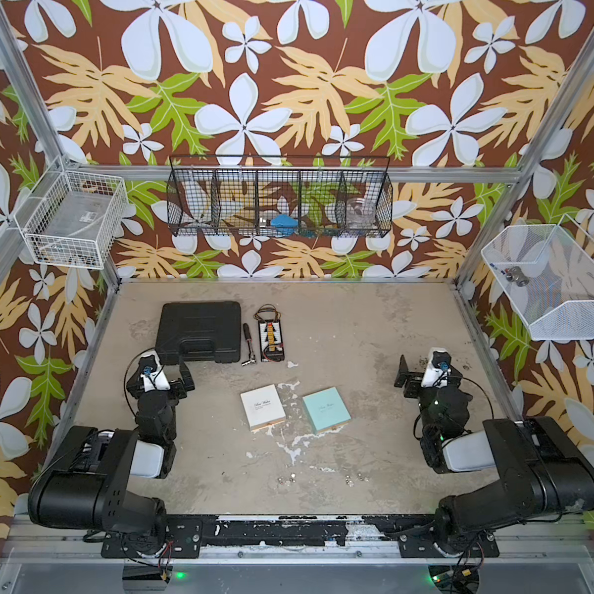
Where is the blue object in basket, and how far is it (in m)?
(285, 224), 0.965 m
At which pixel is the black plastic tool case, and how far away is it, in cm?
(188, 330), 103.5 cm
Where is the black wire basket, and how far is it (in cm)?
(215, 195), 98.4 cm
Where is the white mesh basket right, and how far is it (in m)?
(562, 285), 0.833 m
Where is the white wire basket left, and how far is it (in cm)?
(71, 218), 86.1 cm
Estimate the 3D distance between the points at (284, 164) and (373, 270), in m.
0.496
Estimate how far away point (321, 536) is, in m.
0.765
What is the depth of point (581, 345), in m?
0.784
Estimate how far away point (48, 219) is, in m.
0.850
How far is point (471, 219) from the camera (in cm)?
108.5
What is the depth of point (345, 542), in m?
0.756
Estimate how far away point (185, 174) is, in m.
0.932
